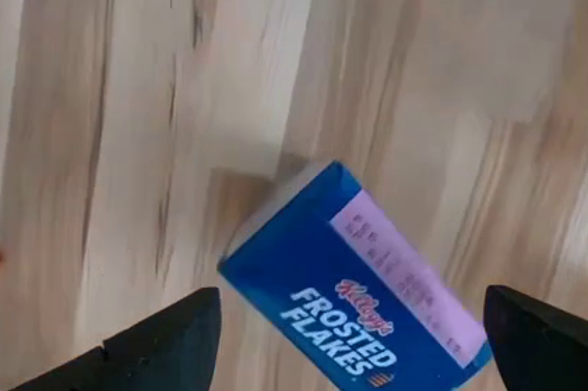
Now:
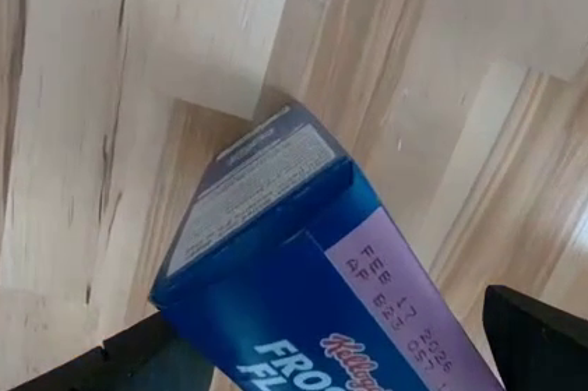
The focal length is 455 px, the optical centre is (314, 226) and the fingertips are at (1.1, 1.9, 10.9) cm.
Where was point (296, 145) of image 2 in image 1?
[309, 174]
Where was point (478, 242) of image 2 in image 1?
[478, 263]
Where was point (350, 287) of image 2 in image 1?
[349, 245]
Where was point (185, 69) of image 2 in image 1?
[221, 147]
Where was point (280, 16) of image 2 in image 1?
[290, 97]
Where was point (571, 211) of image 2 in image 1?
[557, 231]
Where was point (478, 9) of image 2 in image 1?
[444, 77]
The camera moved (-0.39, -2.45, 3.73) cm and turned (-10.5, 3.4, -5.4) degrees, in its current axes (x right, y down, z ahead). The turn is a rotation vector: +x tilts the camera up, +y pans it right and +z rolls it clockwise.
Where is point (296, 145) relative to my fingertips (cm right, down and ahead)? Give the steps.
In image 1: (309, 174)
Lens distortion: small
With the camera's turn undone = (309, 174) rotated by (10.5, -3.4, 5.4) degrees = (290, 85)
Shift in y = 85 - 145 = -60 px
Pixels from centre = 85 - 226 = -141 px
Depth = (focal length · move down - pixels from centre · move ahead) / shift = (455 · (-2.45) - (-141) · 3.73) / (-60) = (-1114.75 - (-525.93)) / (-60) = -588.82 / (-60) = 9.8 cm
Right of the camera = (x - centre x) · depth / focal length = (296 - 314) · 9.8 / 455 = -0.4 cm
Down from the camera = (y - centre y) · depth / focal length = (145 - 226) · 9.8 / 455 = -1.7 cm
Offset = (right, down, depth) - fingertips = (-0.4, -1.7, 9.8) - (1.1, 1.9, 10.9) = (-1.5, -3.6, -1.1) cm
Is that point where the fingertips would close? no
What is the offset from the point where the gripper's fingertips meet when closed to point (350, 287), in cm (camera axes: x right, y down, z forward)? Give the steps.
In image 1: (349, 245)
Lens distortion: small
With the camera's turn undone = (349, 245) rotated by (10.5, -3.4, 5.4) degrees = (324, 163)
Shift in y = 163 - 287 = -124 px
Pixels from centre = 163 - 226 = -63 px
Depth = (focal length · move down - pixels from centre · move ahead) / shift = (455 · (-2.45) - (-63) · 3.73) / (-124) = (-1114.75 - (-234.99)) / (-124) = -879.76 / (-124) = 7.1 cm
Right of the camera = (x - centre x) · depth / focal length = (350 - 314) · 7.1 / 455 = 0.6 cm
Down from the camera = (y - centre y) · depth / focal length = (287 - 226) · 7.1 / 455 = 1.0 cm
Offset = (right, down, depth) - fingertips = (0.6, 1.0, 7.1) - (1.1, 1.9, 10.9) = (-0.5, -0.9, -3.8) cm
Is that point where the fingertips would close? no
